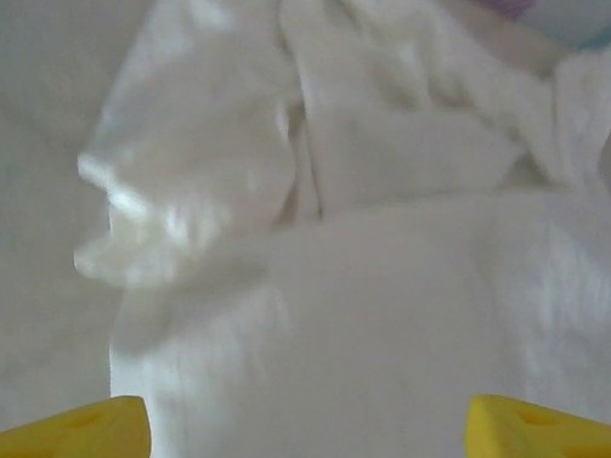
1. Of the inside-out t-shirt at pixel 407,326 and point 512,141, which is a longer way from the camera?
Point 512,141.
2. Of point 362,34 and point 215,218, which is a longer way from the camera?
Point 362,34.
3. Of point 462,309 and point 159,176, which is a longer way from the camera?
Point 462,309.
4. Point 512,141 from point 215,218, distance? I need it in inches.
Approx. 10.9 in.
5. How far away does point 216,97 sit from the point where this was shot? I need it in inches.
Approx. 12.6 in.
